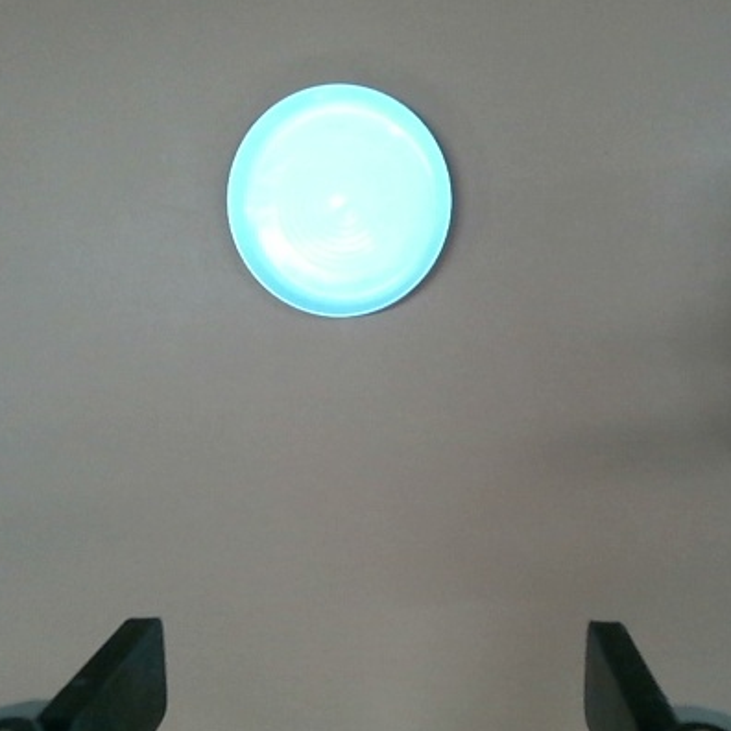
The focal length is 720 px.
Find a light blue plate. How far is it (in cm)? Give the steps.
Location: (336, 176)
Edges: (339, 85), (339, 316)
Size in pixels = 316 - 85 = 231 px
True size ≈ 18.5 cm
Distance from the camera = focal length × true size / size in pixels = 720 × 18.5 / 231 = 57.7 cm
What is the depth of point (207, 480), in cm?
64.6
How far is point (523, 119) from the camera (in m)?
0.579
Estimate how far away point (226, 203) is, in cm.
60.7
